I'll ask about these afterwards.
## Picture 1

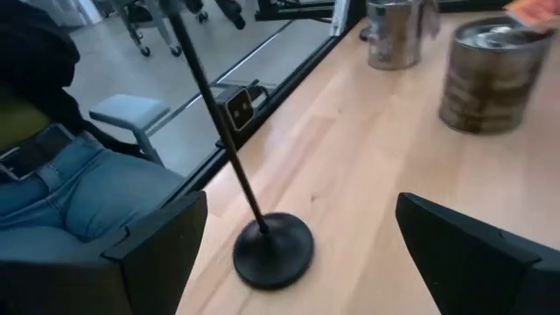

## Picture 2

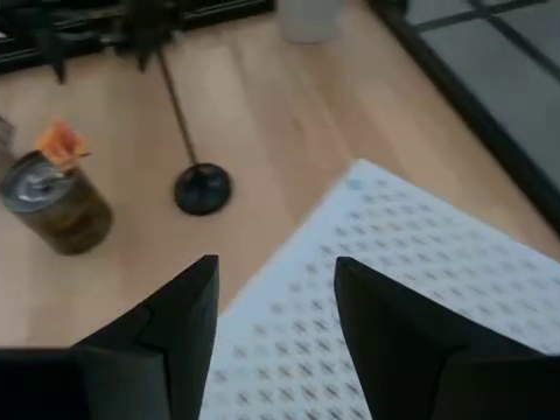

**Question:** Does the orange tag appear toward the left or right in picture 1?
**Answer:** right

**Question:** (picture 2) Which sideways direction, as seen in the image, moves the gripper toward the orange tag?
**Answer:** left

